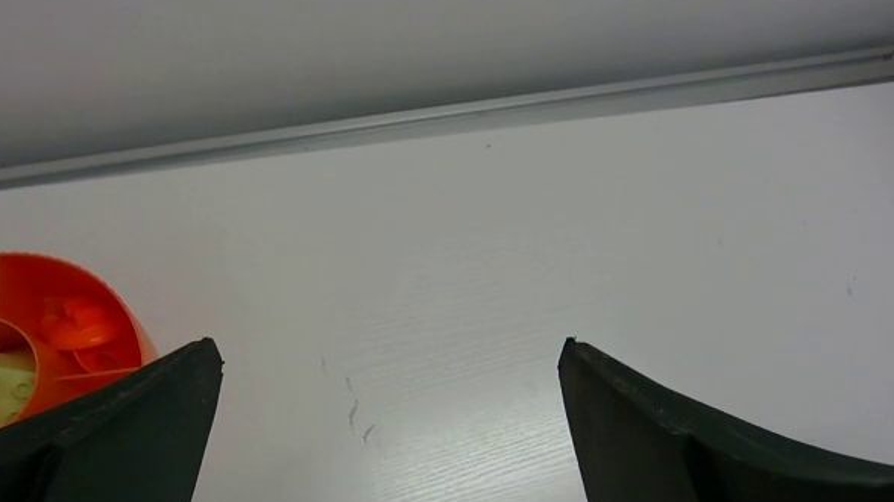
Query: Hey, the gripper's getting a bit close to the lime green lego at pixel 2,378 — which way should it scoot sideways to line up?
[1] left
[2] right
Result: [1] left
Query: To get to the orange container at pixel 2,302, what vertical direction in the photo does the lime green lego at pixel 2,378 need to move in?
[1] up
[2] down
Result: [1] up
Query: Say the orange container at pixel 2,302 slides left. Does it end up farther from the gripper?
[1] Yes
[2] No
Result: [1] Yes
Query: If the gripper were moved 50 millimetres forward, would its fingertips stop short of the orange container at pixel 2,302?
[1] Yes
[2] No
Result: [1] Yes
